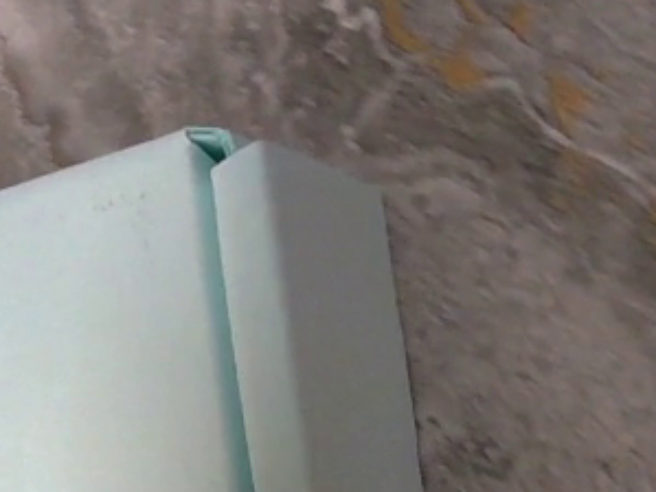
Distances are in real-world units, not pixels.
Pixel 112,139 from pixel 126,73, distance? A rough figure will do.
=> 12 millimetres
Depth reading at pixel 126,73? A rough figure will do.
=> 149 millimetres
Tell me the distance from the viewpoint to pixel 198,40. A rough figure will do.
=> 142 millimetres
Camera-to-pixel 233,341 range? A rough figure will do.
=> 92 millimetres
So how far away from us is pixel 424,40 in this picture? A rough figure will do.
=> 125 millimetres
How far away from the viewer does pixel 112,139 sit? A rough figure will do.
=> 150 millimetres
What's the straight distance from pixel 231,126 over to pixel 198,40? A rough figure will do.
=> 16 millimetres
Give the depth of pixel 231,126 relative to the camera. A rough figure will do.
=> 138 millimetres
